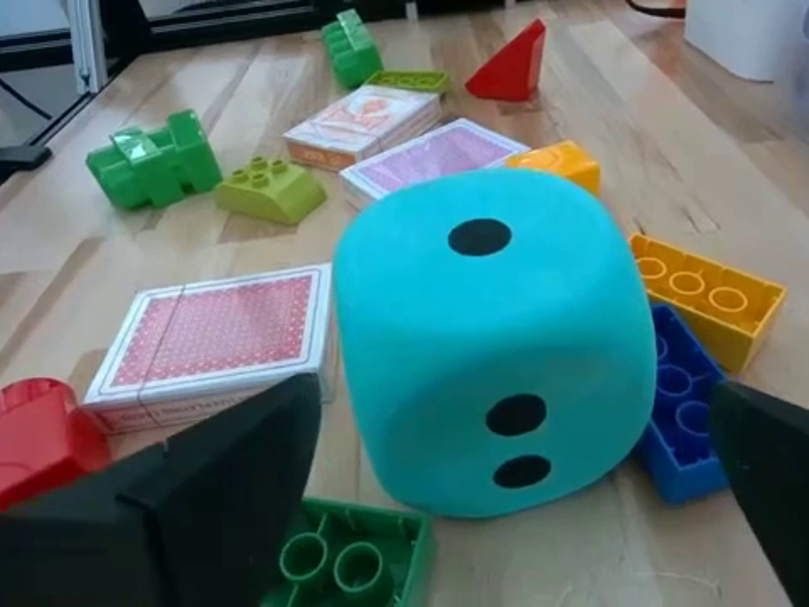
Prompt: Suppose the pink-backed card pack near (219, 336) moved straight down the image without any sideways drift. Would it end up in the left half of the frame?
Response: yes

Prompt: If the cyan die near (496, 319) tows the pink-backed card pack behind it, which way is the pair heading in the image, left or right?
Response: right

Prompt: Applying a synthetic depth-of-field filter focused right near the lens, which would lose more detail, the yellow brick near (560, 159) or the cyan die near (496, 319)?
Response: the yellow brick

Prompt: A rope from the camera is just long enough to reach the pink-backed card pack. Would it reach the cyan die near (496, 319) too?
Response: yes

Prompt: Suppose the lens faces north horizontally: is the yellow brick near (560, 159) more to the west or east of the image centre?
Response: east

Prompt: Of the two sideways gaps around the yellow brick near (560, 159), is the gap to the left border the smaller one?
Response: no

